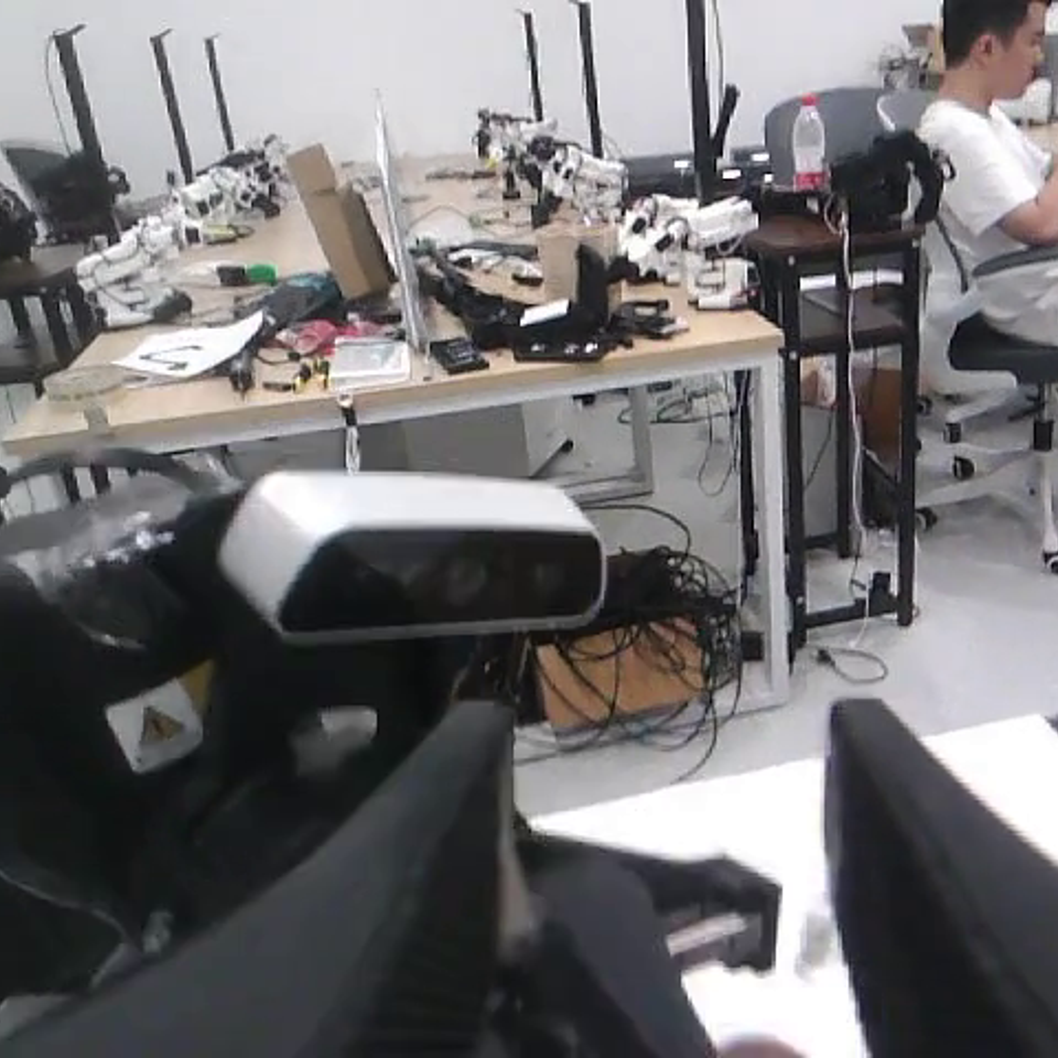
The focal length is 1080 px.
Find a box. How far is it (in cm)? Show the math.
Position in the image: (340, 214)
Opposite edges: (310, 149), (373, 294)
Span in pixels = sqrt((373 - 310)^2 + (294 - 149)^2) = 158 px
Real span ≈ 30.0 cm
Distance = focal length * real span / span in pixels = 1080 * 30.0 / 158 = 205.1 cm
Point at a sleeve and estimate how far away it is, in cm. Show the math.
Position in the image: (990, 186)
Opposite edges: (946, 129), (1004, 214)
Span in pixels = sqrt((1004 - 946)^2 + (214 - 129)^2) = 103 px
Real span ≈ 21.3 cm
Distance = focal length * real span / span in pixels = 1080 * 21.3 / 103 = 223.3 cm
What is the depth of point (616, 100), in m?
4.050
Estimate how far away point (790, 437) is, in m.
2.164
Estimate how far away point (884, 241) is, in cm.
202.4
